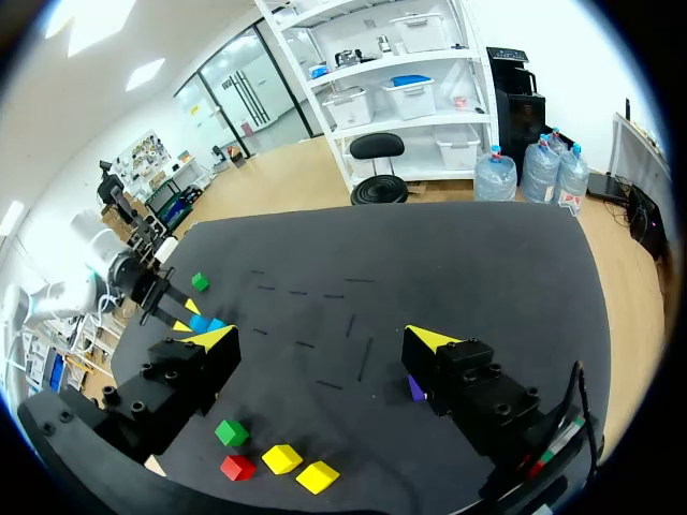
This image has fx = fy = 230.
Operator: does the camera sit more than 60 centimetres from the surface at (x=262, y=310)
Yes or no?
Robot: No
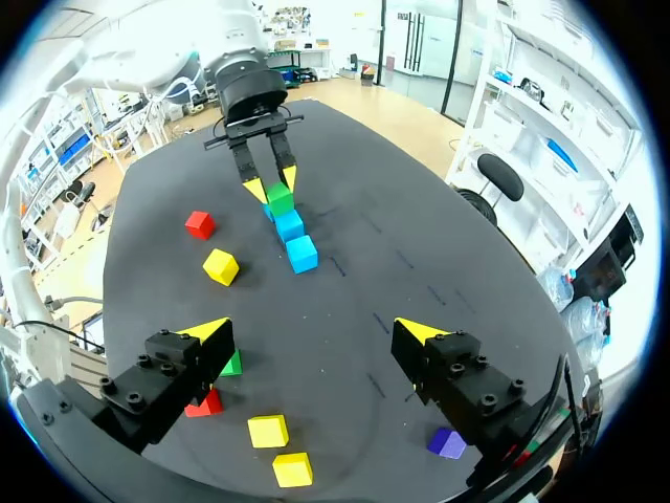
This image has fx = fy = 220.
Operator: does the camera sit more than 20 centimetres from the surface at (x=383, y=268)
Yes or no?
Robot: Yes
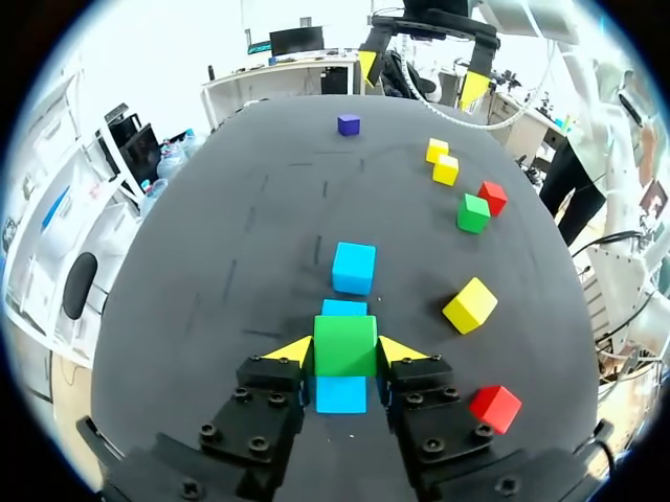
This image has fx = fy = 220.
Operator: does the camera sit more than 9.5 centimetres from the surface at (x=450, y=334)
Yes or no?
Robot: Yes
